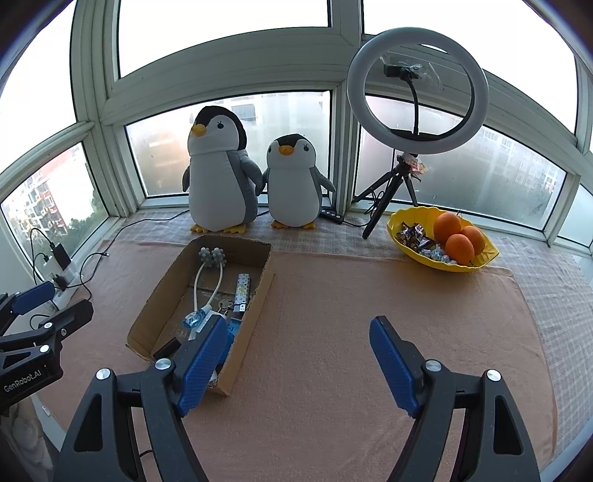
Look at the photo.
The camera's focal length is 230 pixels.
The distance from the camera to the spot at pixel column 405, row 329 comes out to 0.336 m.
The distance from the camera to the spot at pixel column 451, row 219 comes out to 0.450 m.
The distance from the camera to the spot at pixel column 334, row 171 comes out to 0.517 m.
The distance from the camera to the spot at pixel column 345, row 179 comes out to 0.506 m.
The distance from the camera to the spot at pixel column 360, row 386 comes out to 0.275 m.
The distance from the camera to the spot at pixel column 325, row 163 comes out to 0.539 m.
